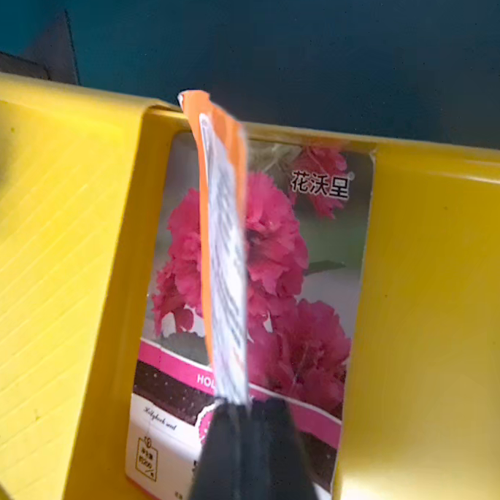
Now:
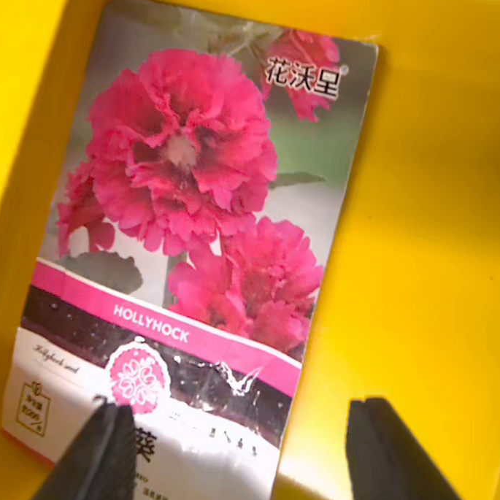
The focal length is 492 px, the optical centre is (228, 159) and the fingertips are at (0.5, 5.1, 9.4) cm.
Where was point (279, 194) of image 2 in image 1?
[313, 279]
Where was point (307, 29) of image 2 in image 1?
[319, 146]
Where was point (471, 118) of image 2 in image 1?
[451, 220]
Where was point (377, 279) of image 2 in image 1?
[394, 348]
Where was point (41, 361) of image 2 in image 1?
[149, 420]
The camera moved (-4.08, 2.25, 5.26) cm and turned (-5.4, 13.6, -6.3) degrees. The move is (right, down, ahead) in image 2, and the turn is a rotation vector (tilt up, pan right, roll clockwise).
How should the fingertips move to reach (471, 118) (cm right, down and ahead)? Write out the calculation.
Same point in image 1: (451, 220)
Lens distortion: small
With the camera's turn undone = (451, 220) rotated by (5.4, -13.6, 6.3) degrees = (316, 187)
Disparity in x = 316 - 471 = -155 px
Pixels from centre = 316 - 228 = 88 px
Depth = (focal length × move right - pixels from centre × move ahead) / disparity = (492 × (-4.08) - 88 × 5.26) / (-155) = (-2007.36 - 462.88) / (-155) = -2470.24 / (-155) = 15.9 cm
Right of the camera = (x - centre x) × depth / focal length = (471 - 228) × 15.9 / 492 = 7.9 cm
Down from the camera = (y - centre y) × depth / focal length = (118 - 159) × 15.9 / 492 = -1.3 cm
From the fingertips = (right, down, depth) - fingertips = (7.9, -1.3, 15.9) - (0.5, 5.1, 9.4) = (7.4, -6.4, 6.5) cm
Between the fingers? no
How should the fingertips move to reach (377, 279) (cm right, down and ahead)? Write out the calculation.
Same point in image 1: (394, 348)
Lens distortion: small
With the camera's turn undone = (394, 348) rotated by (5.4, -13.6, 6.3) degrees = (251, 299)
Disparity in x = 251 - 377 = -126 px
Pixels from centre = 251 - 228 = 23 px
Depth = (focal length × move right - pixels from centre × move ahead) / disparity = (492 × (-4.08) - 23 × 5.26) / (-126) = (-2007.36 - 120.98) / (-126) = -2128.34 / (-126) = 16.9 cm
Right of the camera ≈ 5.1 cm
Down from the camera ≈ 3.8 cm
From the fingertips = (right, down, depth) - fingertips = (5.1, 3.8, 16.9) - (0.5, 5.1, 9.4) = (4.6, -1.3, 7.5) cm
Between the fingers? no
